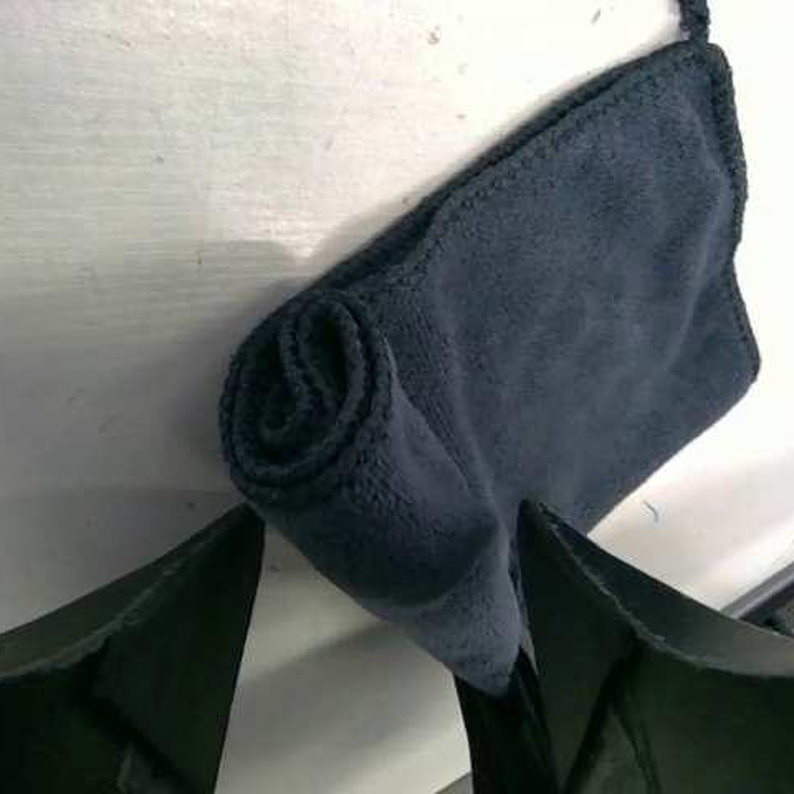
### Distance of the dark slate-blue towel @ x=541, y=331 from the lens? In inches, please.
around 6.6 inches

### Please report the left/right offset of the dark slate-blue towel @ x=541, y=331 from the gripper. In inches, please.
right 1.5 inches

